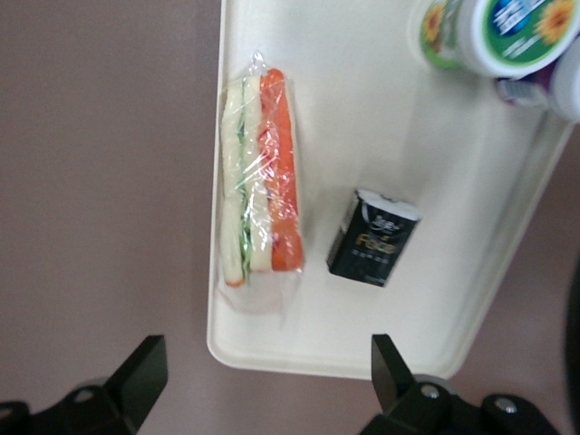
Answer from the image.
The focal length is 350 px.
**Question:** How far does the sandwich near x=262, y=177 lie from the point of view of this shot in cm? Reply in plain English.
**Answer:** The camera depth at the sandwich near x=262, y=177 is 22 cm.

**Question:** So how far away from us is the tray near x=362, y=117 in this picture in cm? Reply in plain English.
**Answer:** The range from the camera to the tray near x=362, y=117 is 27 cm.

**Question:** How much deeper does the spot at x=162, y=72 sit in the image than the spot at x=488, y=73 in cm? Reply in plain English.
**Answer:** The depth of the spot at x=162, y=72 exceeds that of the spot at x=488, y=73 by 7 cm.

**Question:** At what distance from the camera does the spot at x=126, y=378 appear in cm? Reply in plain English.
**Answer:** In camera coordinates, the spot at x=126, y=378 has a depth of 11 cm.

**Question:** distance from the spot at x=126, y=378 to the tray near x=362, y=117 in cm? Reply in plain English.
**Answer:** The distance separating the spot at x=126, y=378 and the tray near x=362, y=117 is roughly 23 cm.

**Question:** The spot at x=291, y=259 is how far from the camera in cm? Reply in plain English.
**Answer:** The spot at x=291, y=259 is at a depth of 22 cm.

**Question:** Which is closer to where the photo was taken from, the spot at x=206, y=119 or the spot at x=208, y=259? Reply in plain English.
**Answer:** Comparing how far the spot at x=206, y=119 and the spot at x=208, y=259 are from the camera, the nearer is the spot at x=206, y=119.

